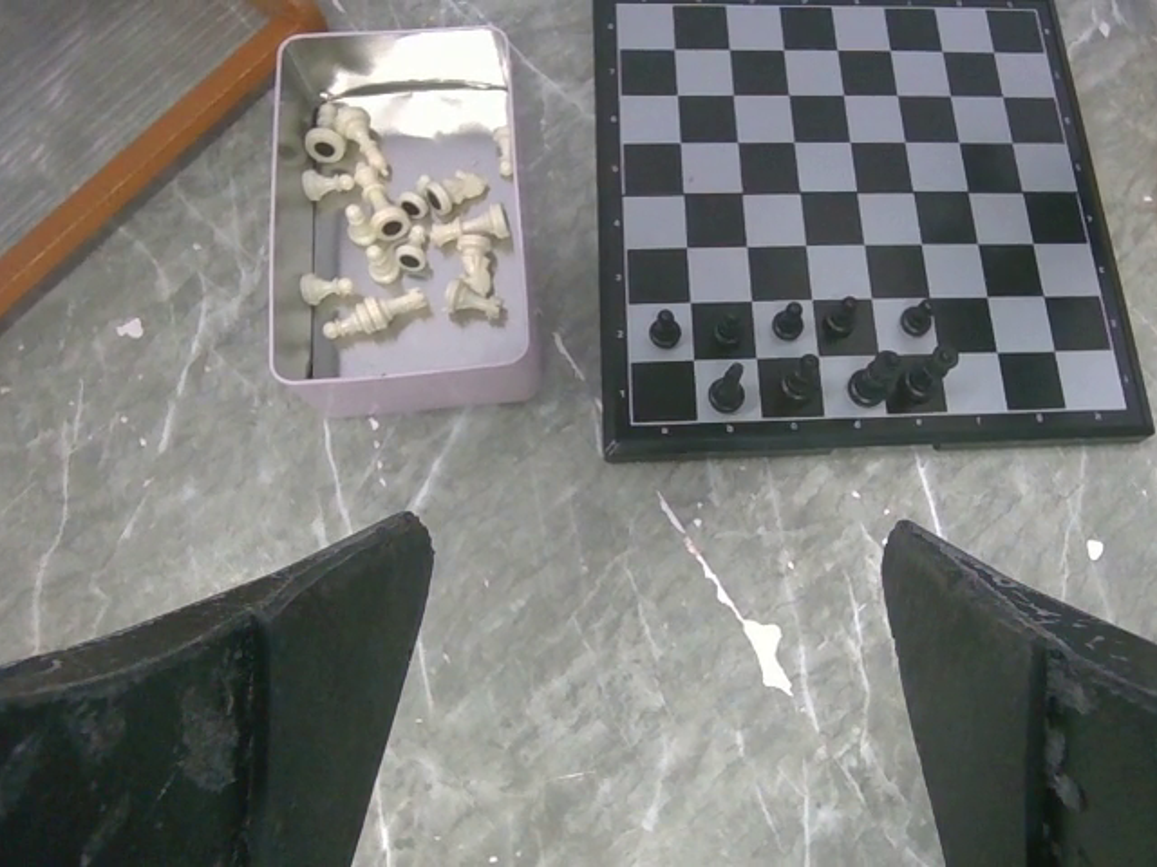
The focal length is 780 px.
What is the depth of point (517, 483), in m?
0.385
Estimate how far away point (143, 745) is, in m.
0.071
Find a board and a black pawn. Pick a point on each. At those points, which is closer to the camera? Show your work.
Board: pixel (843, 158), depth: about 43.0 cm
Black pawn: pixel (662, 329), depth: about 38.2 cm
Comparison: 38.2 < 43.0
Closer: black pawn
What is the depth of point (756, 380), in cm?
39.0
